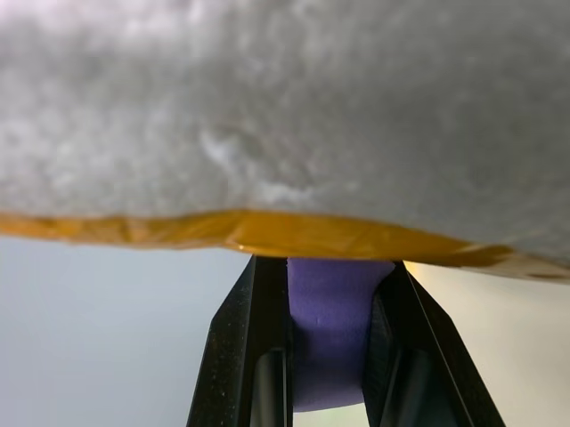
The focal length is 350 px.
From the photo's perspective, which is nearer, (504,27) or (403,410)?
(504,27)

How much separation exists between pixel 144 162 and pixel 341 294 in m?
0.043

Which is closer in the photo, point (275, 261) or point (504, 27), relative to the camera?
point (504, 27)

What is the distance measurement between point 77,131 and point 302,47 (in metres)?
0.036

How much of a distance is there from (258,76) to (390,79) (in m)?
0.018

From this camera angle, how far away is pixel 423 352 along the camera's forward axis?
0.198 ft

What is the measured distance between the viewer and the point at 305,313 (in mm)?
69

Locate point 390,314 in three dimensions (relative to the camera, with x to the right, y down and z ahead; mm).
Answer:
(20, 19, 65)

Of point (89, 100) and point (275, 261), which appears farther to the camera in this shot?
point (275, 261)

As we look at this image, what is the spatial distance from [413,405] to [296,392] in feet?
0.079

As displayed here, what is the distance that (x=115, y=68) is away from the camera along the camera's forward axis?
5.0 centimetres

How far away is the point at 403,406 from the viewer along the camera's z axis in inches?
2.57

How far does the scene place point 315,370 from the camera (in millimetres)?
73

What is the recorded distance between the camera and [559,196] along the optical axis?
2.13 inches

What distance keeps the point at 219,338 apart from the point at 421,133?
0.047 meters

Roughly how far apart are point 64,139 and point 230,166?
0.026m

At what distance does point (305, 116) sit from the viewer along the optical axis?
5.1 cm

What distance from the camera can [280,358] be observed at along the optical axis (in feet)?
0.196

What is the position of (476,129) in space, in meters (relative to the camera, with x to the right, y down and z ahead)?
(0.027, -0.012, 0.050)

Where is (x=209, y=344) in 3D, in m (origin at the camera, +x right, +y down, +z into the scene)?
(-0.013, 0.023, 0.062)

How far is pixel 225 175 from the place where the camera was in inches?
2.24
